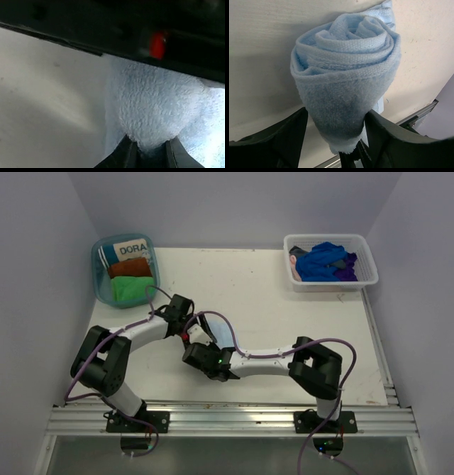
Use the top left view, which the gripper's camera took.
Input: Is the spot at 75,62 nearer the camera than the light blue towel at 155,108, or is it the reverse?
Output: light blue towel at 155,108
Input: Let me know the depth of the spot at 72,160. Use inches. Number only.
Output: 6.8
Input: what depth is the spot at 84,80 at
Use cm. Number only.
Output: 17.3
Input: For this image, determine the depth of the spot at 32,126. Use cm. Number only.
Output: 16.9
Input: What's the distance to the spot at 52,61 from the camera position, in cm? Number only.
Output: 16.9
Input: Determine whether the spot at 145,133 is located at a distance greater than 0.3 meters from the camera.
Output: No
